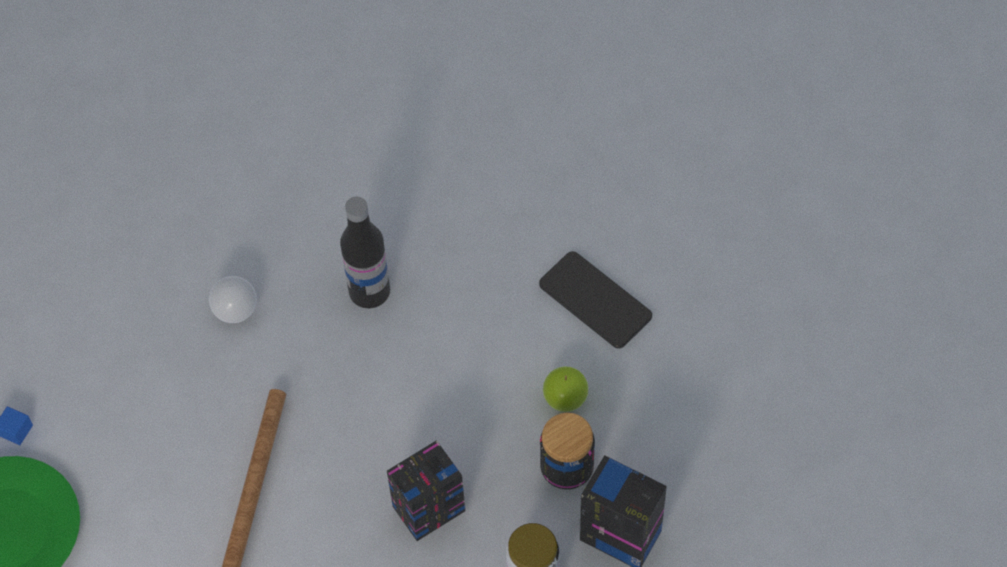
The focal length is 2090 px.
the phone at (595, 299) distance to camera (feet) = 9.7
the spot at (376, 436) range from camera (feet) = 9.4
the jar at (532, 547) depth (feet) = 8.8
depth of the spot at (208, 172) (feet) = 10.1
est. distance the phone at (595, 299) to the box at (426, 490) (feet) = 1.4
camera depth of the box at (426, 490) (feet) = 8.9
